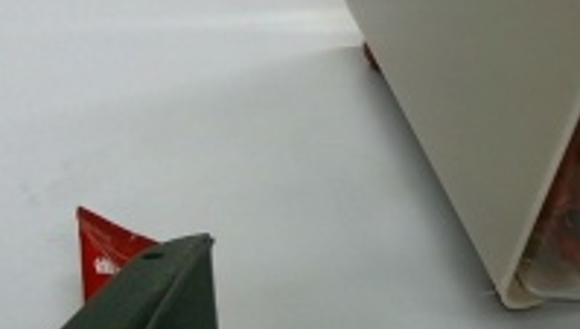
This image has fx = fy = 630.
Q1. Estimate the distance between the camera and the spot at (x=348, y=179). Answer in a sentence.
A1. The camera depth at the spot at (x=348, y=179) is 0.211 meters.

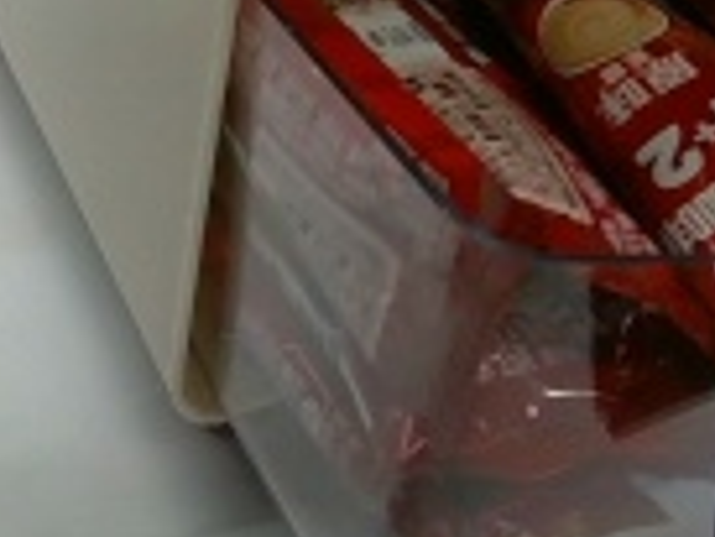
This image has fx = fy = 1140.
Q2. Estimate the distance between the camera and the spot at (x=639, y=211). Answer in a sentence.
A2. The camera depth at the spot at (x=639, y=211) is 0.116 meters.

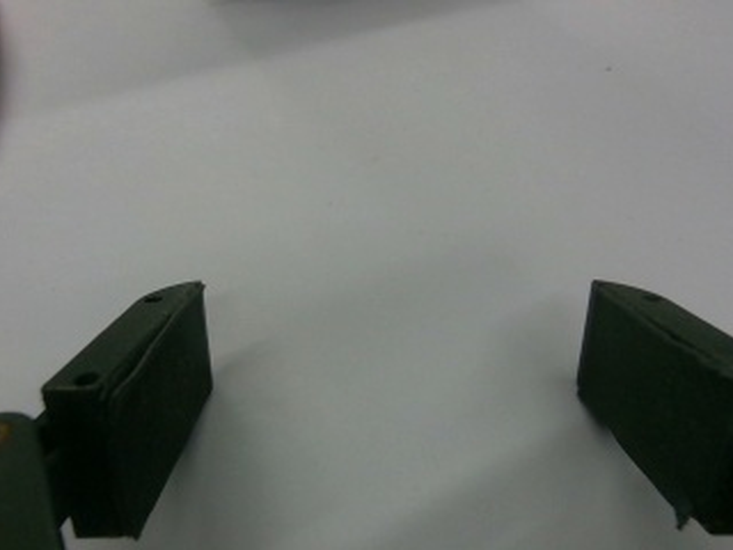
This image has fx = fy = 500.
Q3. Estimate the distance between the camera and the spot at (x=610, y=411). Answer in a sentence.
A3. The camera depth at the spot at (x=610, y=411) is 0.091 meters.

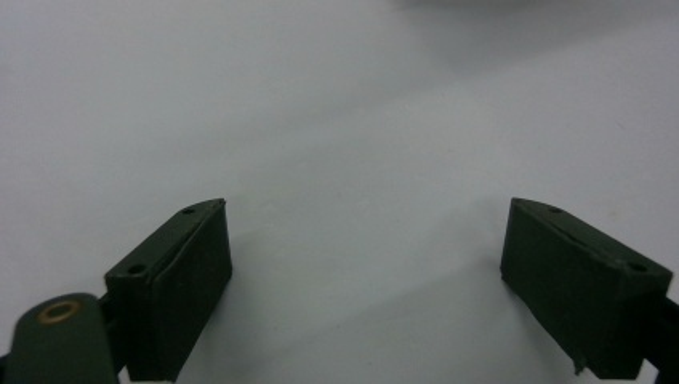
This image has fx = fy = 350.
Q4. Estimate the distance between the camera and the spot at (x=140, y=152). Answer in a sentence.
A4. The camera depth at the spot at (x=140, y=152) is 0.121 meters.

